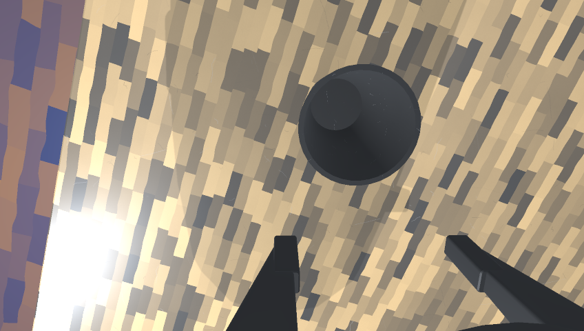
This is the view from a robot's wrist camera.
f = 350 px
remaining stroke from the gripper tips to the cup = 128mm.
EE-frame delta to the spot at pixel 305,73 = 20mm left; 70mm up; 143mm forward.
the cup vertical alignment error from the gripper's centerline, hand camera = 32mm up.
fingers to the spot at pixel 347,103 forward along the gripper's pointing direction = 139mm.
